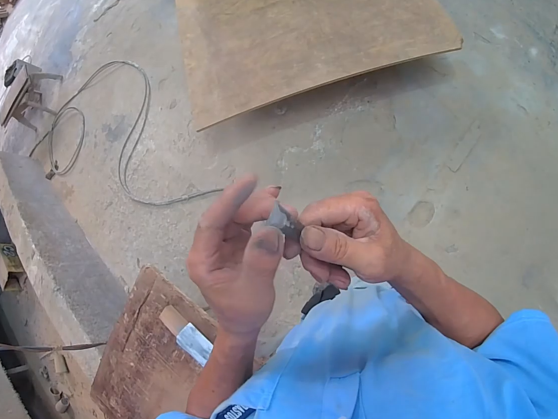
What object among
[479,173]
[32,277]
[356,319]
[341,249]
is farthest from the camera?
[32,277]

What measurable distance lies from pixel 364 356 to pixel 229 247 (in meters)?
0.169

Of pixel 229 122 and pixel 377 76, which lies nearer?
pixel 377 76

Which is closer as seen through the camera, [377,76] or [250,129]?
[377,76]

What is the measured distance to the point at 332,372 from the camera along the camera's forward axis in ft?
0.832

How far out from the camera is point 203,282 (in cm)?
21.8

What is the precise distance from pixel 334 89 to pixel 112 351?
1.461m

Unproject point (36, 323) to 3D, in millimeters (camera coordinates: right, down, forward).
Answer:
(-2009, 946, 1852)

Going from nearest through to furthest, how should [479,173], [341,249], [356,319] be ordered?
1. [341,249]
2. [356,319]
3. [479,173]

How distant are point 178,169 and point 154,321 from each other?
97.6cm

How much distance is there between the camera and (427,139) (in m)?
1.260

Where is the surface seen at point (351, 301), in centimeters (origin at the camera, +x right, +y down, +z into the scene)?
(10.6, 13.1, 42.2)

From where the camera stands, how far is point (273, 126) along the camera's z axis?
4.869ft

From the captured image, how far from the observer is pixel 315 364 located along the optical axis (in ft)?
0.892

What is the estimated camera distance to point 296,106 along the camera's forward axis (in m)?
1.452

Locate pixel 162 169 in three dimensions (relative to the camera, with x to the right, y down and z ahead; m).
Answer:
(-0.662, -0.235, 1.662)

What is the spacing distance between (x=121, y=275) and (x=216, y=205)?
1.808 metres

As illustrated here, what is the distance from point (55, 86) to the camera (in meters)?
2.089

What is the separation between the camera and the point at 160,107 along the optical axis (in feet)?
5.545

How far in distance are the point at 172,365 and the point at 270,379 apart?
71.1 centimetres

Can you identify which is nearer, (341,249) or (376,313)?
(341,249)

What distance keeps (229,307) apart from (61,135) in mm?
2580

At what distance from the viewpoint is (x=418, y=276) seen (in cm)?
25.8
